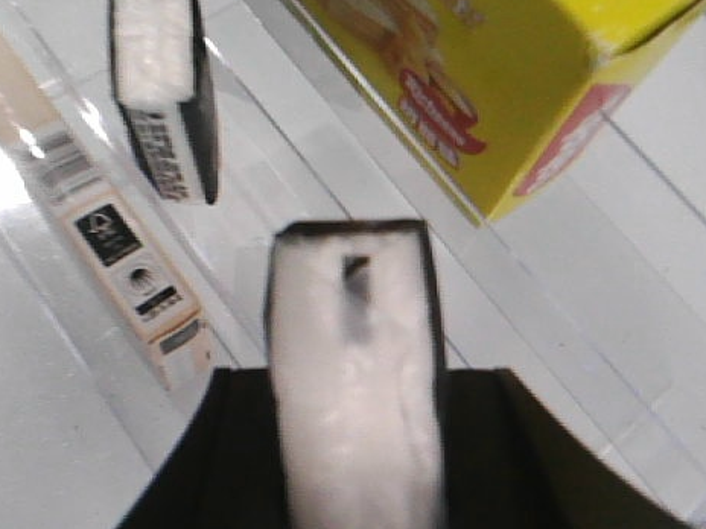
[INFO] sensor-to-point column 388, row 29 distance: 19.7 cm
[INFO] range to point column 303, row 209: 38.5 cm
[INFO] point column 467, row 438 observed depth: 10.1 cm
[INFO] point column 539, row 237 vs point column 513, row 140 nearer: point column 513, row 140
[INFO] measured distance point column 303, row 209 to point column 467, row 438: 29.2 cm
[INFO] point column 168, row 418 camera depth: 34.0 cm
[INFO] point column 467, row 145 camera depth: 20.0 cm
